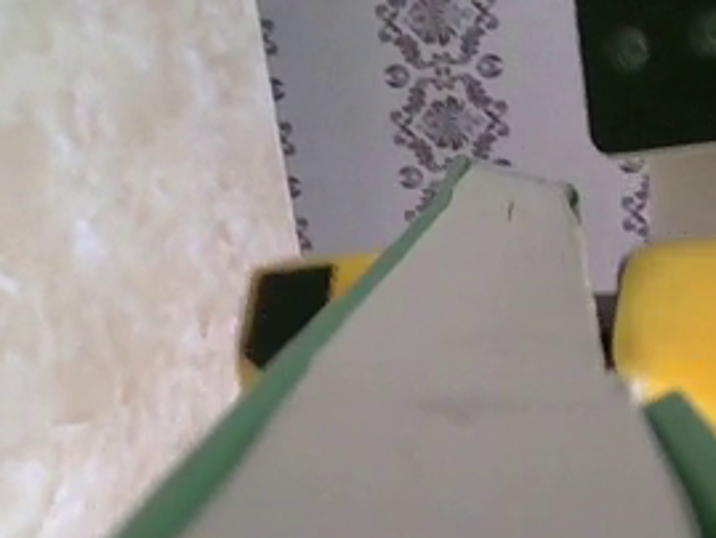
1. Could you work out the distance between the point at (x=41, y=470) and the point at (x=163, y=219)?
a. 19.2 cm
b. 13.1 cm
b. 13.1 cm
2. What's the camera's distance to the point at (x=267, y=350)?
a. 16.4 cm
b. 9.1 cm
a. 16.4 cm
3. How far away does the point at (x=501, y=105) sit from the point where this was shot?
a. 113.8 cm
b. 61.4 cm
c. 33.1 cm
b. 61.4 cm
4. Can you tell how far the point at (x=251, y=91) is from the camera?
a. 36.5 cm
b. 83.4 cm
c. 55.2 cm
c. 55.2 cm
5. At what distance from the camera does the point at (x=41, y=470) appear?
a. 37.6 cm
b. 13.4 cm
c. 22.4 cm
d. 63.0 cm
a. 37.6 cm
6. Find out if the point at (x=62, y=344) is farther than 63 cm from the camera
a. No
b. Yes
a. No
